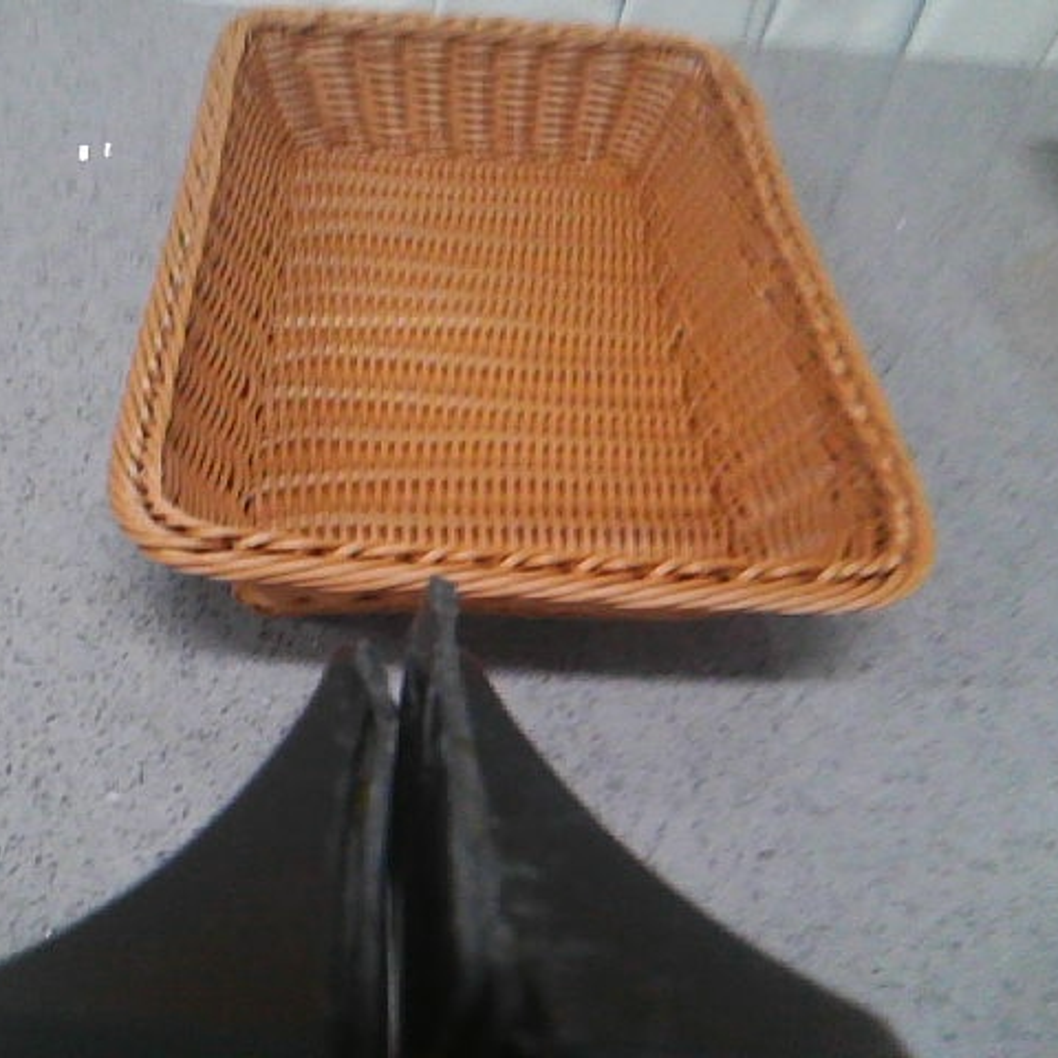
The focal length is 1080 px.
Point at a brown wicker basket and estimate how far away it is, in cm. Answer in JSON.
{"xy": [497, 329], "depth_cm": 44.9}
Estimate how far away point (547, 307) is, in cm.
46.4
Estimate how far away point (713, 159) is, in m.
0.48
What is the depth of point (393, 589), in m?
0.30
